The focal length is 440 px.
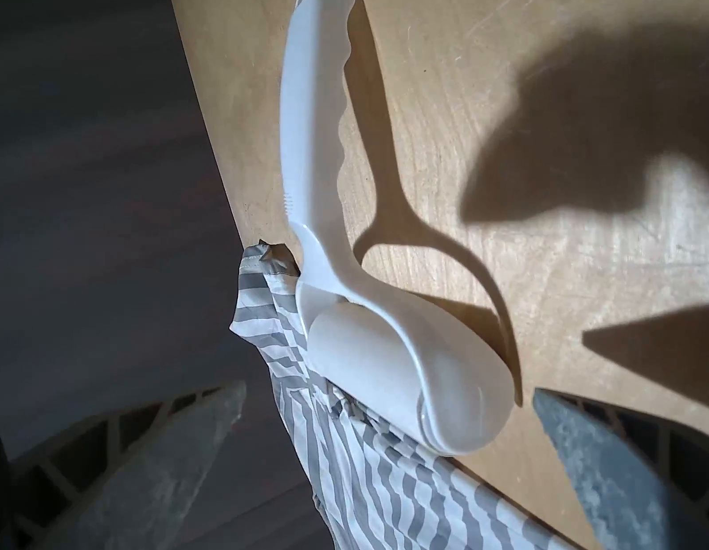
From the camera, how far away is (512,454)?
7.02 inches

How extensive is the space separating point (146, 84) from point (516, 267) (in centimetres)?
96.9

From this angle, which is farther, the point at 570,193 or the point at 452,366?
the point at 452,366

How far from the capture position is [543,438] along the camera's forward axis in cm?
15.8

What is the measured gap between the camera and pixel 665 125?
0.085 metres

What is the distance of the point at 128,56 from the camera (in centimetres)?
84.6

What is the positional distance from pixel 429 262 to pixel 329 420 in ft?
0.740

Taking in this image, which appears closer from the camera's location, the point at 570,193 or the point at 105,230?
the point at 570,193

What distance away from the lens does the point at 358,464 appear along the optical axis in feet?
1.150

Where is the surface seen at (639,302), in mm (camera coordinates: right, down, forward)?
(76, 8, 106)

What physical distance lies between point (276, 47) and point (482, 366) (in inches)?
8.12

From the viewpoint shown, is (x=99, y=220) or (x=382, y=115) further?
(x=99, y=220)

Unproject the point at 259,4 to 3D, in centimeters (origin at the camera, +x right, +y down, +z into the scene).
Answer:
(-5.6, -15.5, 23.6)

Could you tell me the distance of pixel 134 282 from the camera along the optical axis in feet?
3.113

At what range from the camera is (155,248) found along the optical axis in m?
0.945

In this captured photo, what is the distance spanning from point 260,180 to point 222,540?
3.600 feet

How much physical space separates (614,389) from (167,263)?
0.976m

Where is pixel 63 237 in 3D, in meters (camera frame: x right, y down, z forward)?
(-0.602, -0.075, 0.861)

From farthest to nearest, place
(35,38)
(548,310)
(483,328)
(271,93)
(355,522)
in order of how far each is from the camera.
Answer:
(35,38)
(355,522)
(271,93)
(483,328)
(548,310)

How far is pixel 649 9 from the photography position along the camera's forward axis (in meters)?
0.078

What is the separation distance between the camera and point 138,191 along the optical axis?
91.2cm

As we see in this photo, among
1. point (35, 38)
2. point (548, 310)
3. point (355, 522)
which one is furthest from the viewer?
point (35, 38)

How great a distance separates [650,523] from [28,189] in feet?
3.426
